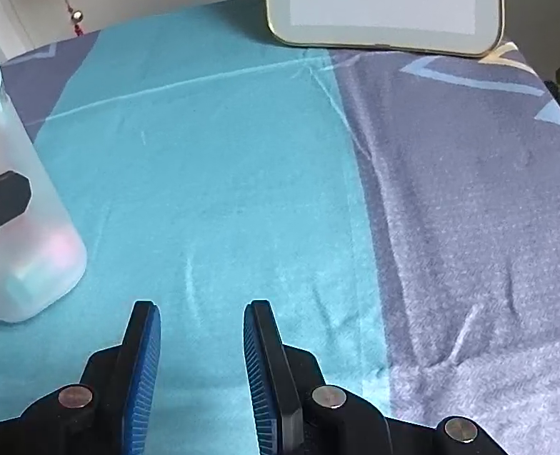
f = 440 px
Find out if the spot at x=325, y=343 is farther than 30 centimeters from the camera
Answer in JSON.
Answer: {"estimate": false}
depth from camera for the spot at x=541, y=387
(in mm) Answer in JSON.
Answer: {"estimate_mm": 148}
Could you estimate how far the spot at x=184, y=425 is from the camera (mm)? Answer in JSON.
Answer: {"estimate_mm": 164}
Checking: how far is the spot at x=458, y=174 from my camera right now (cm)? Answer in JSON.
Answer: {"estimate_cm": 22.8}
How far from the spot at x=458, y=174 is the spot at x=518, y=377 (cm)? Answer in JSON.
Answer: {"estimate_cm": 11.5}
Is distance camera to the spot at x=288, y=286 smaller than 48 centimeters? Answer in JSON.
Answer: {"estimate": true}
